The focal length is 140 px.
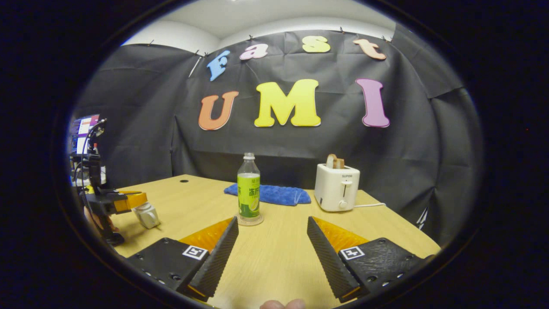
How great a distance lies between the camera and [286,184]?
0.713 metres

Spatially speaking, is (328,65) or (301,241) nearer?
(301,241)

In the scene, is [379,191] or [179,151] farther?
[179,151]

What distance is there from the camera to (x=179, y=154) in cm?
95.0

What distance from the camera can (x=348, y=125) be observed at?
57.7 centimetres

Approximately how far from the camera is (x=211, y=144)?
33.16 inches

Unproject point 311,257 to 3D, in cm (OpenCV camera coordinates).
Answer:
(7.6, 23.6, 20.3)

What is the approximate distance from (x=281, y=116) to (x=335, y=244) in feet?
2.327

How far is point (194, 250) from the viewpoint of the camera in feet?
0.191

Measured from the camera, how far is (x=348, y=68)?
0.588 metres

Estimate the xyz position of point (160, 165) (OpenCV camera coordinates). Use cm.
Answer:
(-94.7, 9.4, 87.1)

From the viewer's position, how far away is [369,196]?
1.661 feet

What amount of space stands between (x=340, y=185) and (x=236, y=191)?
0.430 meters

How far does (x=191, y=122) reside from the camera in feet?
3.017

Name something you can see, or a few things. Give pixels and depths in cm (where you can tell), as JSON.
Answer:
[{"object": "white teapot", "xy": [146, 214]}, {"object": "white toaster", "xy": [337, 187], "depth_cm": 39.6}, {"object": "folded blue cloth", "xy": [277, 194], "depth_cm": 55.8}, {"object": "coaster", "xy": [249, 222], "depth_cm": 35.1}, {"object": "bottle", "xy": [248, 189], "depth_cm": 34.9}]

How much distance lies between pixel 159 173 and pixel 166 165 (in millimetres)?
99

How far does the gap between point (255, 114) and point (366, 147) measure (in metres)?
0.622
